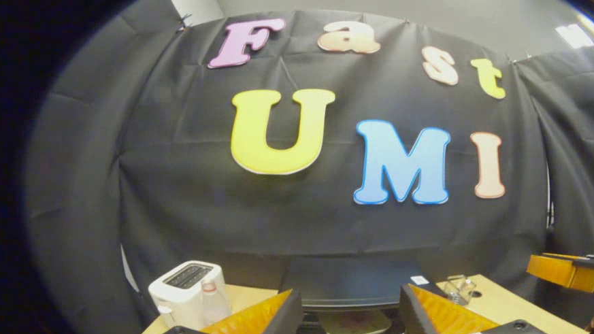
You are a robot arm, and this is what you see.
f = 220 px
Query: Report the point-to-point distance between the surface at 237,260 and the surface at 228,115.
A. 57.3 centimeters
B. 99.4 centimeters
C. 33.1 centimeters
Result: A. 57.3 centimeters
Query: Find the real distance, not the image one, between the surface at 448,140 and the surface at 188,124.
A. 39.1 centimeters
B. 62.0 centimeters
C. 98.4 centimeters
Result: C. 98.4 centimeters
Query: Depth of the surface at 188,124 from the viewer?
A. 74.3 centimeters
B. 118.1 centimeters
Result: A. 74.3 centimeters
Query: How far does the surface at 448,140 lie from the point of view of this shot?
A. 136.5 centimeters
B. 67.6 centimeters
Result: B. 67.6 centimeters
